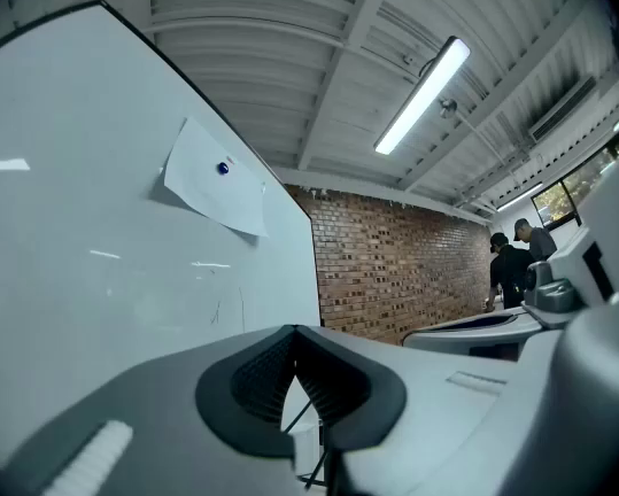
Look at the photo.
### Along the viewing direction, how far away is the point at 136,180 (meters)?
Around 0.165 m.

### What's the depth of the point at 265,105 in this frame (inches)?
Around 50.6 in.

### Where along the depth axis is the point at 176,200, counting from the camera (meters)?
Around 0.232 m.

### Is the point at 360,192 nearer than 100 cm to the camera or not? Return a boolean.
False

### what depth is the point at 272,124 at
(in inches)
Around 59.1 in.

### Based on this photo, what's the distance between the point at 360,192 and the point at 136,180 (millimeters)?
Around 2201 mm.

